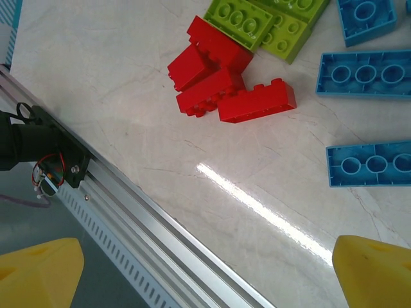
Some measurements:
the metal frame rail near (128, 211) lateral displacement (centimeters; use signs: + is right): -10.6
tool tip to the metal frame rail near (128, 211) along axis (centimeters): 21.4
